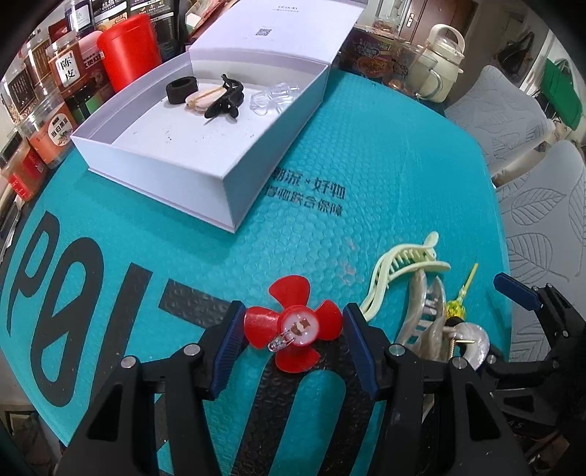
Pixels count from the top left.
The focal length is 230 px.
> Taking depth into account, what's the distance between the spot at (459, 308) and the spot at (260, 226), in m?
about 0.171 m
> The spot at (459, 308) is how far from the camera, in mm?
about 137 mm
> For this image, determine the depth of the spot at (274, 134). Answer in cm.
about 15.1 cm
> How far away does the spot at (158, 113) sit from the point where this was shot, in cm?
about 21.7 cm
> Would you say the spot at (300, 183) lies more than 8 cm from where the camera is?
yes
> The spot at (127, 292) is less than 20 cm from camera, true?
yes
